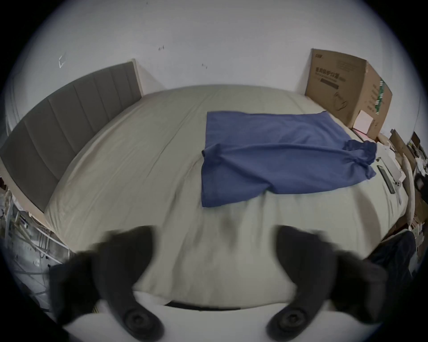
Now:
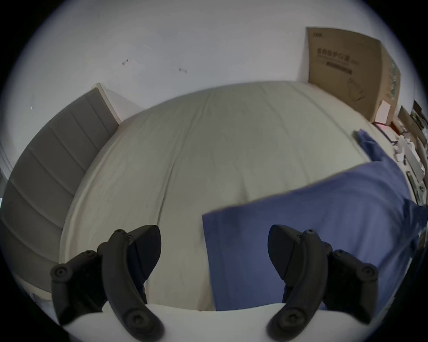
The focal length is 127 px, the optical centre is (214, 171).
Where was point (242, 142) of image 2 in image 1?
[233, 109]
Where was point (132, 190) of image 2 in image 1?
[163, 121]
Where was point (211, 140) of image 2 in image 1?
[216, 106]
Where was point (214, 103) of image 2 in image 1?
[222, 92]
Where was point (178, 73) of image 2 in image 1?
[200, 67]
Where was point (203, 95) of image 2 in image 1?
[216, 87]
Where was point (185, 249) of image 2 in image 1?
[194, 136]
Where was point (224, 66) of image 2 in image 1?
[236, 69]
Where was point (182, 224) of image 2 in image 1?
[194, 129]
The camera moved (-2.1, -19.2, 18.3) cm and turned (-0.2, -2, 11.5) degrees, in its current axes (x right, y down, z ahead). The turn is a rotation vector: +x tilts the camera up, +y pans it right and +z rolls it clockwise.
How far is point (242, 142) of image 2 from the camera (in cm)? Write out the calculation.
Match in image 1: (233, 109)
Lens distortion: too large to triangulate
Estimated depth ≈ 26.8 cm
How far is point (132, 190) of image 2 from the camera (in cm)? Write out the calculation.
Match in image 1: (163, 121)
Lens distortion: too large to triangulate
Estimated depth ≈ 24.5 cm
